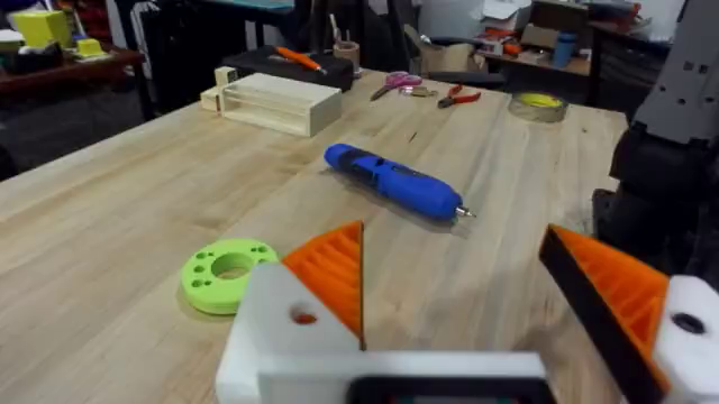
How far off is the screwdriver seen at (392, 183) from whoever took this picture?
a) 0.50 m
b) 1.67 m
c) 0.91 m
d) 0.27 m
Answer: a) 0.50 m
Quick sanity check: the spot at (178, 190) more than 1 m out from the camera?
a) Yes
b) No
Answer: b) No
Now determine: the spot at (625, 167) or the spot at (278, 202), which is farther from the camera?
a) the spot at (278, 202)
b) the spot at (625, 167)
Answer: a) the spot at (278, 202)
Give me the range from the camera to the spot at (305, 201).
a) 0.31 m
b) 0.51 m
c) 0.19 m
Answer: b) 0.51 m
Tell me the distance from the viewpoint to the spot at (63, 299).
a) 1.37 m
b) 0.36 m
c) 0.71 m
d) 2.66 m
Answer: b) 0.36 m
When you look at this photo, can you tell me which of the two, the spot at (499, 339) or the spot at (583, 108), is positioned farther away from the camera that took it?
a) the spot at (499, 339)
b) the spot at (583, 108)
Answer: b) the spot at (583, 108)
